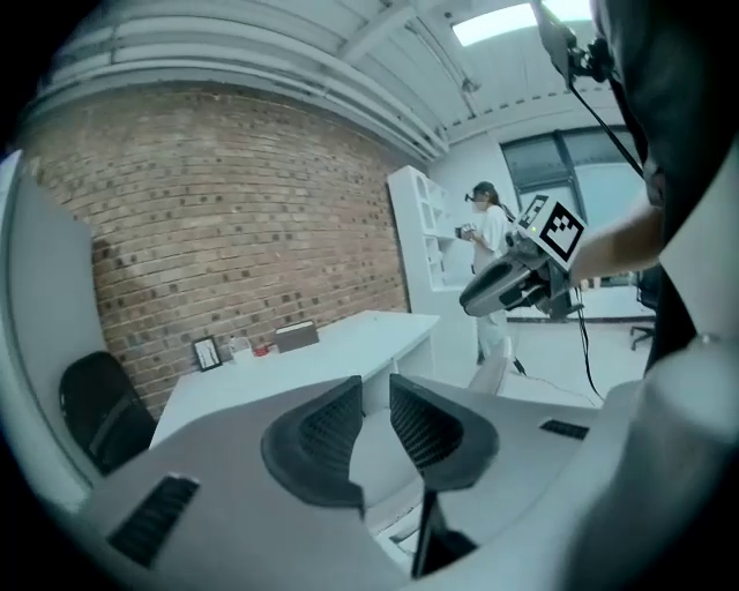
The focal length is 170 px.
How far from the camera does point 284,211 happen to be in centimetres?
90.1

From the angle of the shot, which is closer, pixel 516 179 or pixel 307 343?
pixel 307 343

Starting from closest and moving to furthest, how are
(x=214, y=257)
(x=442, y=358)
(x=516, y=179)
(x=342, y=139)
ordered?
(x=214, y=257) → (x=342, y=139) → (x=442, y=358) → (x=516, y=179)

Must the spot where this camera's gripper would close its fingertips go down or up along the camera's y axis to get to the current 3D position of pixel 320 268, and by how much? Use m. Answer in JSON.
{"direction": "up", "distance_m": 0.210}

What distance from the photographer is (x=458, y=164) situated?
199.9cm

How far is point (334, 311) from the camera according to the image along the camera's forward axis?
3.735 ft

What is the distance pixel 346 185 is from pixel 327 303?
91.7 cm

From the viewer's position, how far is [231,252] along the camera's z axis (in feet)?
2.334

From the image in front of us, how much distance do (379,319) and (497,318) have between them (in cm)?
91.3

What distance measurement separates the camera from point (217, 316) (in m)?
0.665

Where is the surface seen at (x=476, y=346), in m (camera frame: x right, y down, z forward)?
(0.882, 0.458, 1.312)

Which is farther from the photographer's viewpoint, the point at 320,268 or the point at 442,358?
the point at 442,358

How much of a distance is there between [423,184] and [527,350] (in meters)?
1.914

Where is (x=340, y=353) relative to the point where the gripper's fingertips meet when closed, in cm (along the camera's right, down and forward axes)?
(-13.6, 19.1, 55.8)

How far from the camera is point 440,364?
5.137ft

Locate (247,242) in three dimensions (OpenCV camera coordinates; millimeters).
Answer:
(-638, -257, 766)

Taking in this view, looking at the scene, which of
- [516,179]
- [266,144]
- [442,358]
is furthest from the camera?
[516,179]

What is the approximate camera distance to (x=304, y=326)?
0.787 metres

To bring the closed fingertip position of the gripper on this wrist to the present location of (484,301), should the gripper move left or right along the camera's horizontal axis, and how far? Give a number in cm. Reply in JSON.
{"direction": "right", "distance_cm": 13.7}

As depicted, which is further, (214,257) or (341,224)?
(341,224)

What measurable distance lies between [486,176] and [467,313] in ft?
8.774

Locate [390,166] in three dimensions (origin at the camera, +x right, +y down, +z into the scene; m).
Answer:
(0.203, -1.362, 1.632)

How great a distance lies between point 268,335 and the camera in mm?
836

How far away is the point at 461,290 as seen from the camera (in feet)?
4.301

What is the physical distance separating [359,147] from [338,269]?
1.190 m

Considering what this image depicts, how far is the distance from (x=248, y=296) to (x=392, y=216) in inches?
54.69

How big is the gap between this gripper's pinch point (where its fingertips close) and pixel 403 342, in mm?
601
